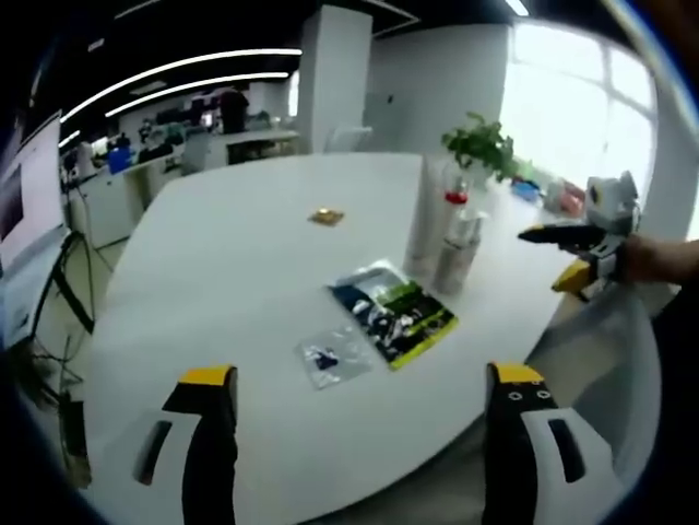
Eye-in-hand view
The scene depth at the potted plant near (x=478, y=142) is 81.0 cm.
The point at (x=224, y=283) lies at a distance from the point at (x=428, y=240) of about 31.3 cm.
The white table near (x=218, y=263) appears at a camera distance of 35.0 cm.
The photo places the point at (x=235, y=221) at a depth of 47.2 cm.
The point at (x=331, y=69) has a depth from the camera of 212.6 cm.
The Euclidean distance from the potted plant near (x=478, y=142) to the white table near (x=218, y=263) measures 103.6 cm.
